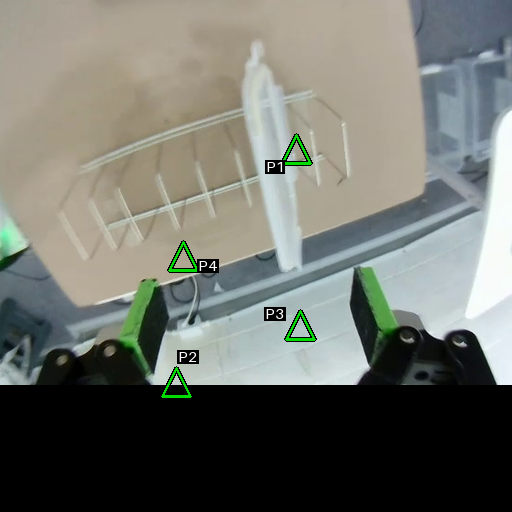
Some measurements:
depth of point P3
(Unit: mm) Estimated at 1549 millimeters.
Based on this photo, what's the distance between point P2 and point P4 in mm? It comes to 1340 millimeters.
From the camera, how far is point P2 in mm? Close to 1442 millimeters.
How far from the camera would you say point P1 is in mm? Close to 405 millimeters.
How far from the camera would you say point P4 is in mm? Estimated at 457 millimeters.
